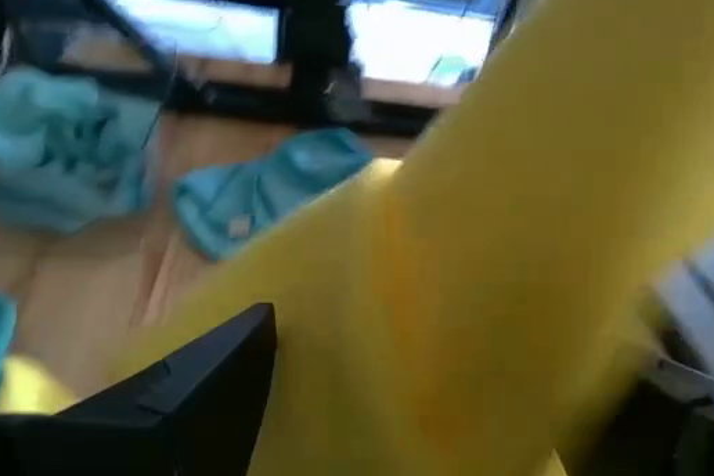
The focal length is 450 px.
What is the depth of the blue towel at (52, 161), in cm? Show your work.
Real size ≈ 14.7 cm
Opposite edges: (42, 227), (65, 78)
Apparent size = √((65 − 42)² + (227 − 78)²) = 151 px
Distance = focal length × real size ÷ apparent size = 450 × 14.7 ÷ 151 = 43.8 cm
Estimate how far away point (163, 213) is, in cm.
46.8
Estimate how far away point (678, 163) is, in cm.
7.2
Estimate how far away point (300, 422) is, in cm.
10.4
